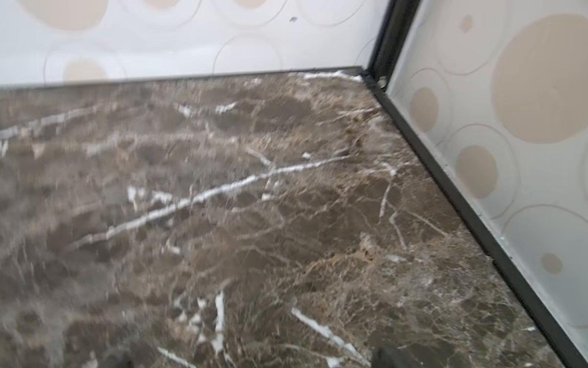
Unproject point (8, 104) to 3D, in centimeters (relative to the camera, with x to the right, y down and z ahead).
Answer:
(-32.8, -8.6, 33.7)

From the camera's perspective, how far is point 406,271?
282 millimetres

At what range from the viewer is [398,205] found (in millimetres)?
326

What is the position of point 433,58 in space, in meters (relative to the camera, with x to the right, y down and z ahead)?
(0.175, -0.151, 0.444)

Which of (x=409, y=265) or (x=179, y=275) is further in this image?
(x=409, y=265)

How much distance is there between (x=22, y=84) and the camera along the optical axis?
391 mm

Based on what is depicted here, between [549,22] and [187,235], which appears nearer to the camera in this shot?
[187,235]

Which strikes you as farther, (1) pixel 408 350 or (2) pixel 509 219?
(2) pixel 509 219

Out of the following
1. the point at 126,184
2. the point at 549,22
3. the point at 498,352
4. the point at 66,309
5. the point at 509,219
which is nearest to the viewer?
the point at 66,309

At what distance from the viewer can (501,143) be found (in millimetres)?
370

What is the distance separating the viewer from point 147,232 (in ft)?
0.870

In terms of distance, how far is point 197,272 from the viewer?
0.251 meters

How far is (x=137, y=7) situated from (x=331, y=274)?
1.203 feet

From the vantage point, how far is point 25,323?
0.206 m

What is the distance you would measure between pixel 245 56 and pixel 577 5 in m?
0.344

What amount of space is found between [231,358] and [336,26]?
41.8 cm

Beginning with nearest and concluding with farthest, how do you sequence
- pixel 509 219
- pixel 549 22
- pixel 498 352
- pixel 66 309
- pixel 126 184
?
pixel 66 309
pixel 498 352
pixel 126 184
pixel 549 22
pixel 509 219

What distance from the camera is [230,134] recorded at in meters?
0.356

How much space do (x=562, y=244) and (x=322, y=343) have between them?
0.788ft

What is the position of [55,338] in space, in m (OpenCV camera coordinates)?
(-0.161, 0.098, 0.204)

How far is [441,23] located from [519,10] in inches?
3.97

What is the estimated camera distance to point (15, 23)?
349 mm

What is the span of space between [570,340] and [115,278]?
380mm
